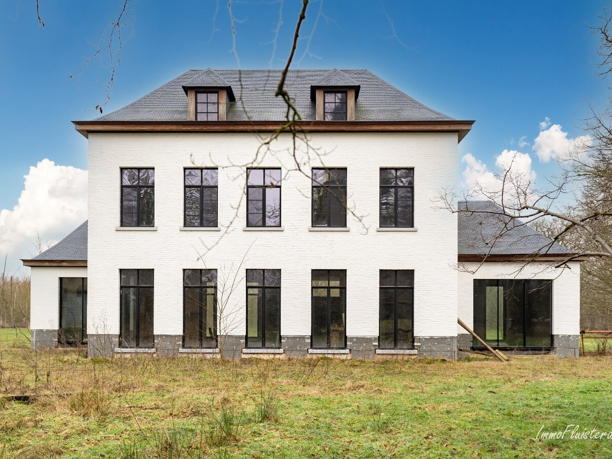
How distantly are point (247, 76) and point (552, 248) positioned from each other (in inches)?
553

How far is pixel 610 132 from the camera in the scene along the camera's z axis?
40.9 ft

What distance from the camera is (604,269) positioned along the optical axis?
20.9 metres

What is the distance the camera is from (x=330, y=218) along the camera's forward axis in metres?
17.2

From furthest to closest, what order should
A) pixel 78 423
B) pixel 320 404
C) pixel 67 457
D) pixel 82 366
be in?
pixel 82 366, pixel 320 404, pixel 78 423, pixel 67 457

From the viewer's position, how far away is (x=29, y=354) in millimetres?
16226

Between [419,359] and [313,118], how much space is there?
933 cm

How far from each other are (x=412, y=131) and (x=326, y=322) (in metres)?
7.29

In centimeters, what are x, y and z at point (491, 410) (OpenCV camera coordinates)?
(351, 342, 928)

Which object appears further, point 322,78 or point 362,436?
point 322,78

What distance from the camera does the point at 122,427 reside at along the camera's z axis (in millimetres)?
8017

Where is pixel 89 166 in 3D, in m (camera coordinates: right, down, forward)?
(-7.64, -2.24, 17.05)

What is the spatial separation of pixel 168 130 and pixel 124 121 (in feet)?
4.96

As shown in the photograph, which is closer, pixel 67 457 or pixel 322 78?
pixel 67 457

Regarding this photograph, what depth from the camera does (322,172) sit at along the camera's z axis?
1764 centimetres

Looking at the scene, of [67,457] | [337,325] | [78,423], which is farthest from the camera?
[337,325]

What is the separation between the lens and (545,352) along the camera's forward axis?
18.2 metres

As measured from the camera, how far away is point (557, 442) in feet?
24.2

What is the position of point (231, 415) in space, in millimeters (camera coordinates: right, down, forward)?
(-1235, 3076, 8019)

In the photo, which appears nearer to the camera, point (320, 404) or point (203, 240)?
point (320, 404)

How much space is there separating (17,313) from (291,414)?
3403cm

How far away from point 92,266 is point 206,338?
4745 millimetres

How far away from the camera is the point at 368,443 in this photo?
7.28 metres
